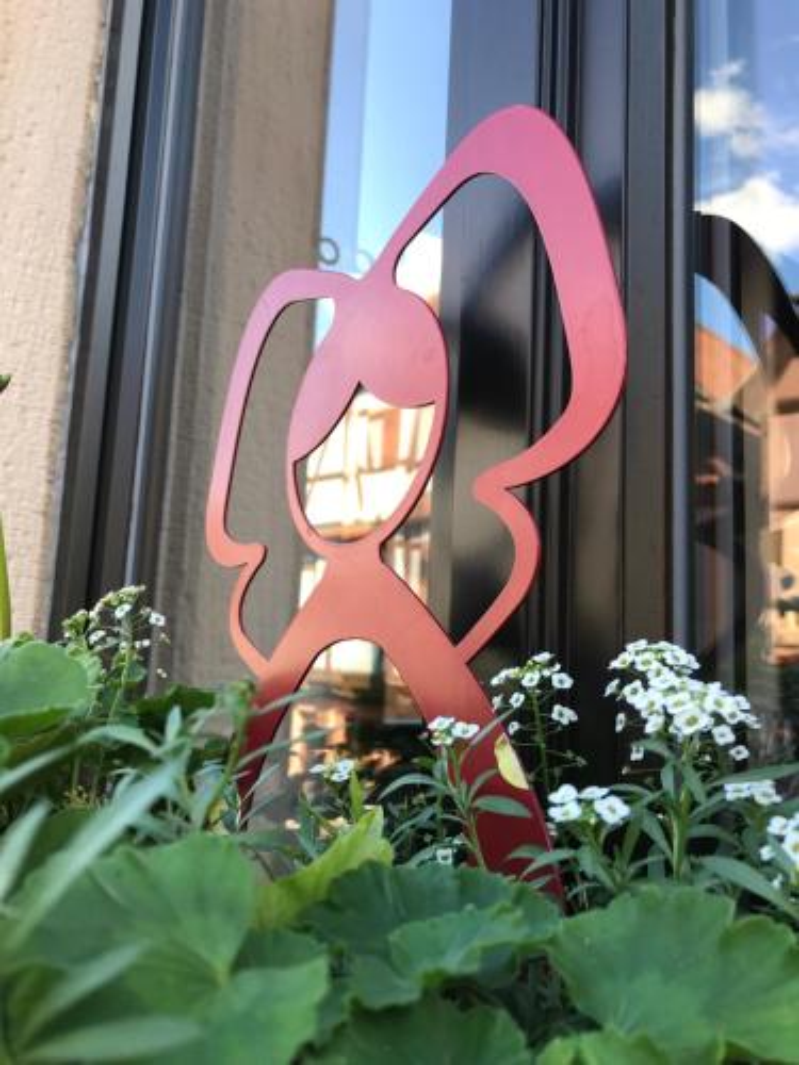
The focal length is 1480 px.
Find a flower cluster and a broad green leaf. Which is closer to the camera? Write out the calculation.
Flower cluster: pixel (676, 699), depth ≈ 44.5 cm
Broad green leaf: pixel (429, 929), depth ≈ 35.4 cm
Depths: 35.4 < 44.5
Answer: broad green leaf
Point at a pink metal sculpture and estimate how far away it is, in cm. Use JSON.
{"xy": [418, 375], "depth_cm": 56.9}
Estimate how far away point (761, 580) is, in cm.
60.2
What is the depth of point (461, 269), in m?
0.671
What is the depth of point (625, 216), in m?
0.605
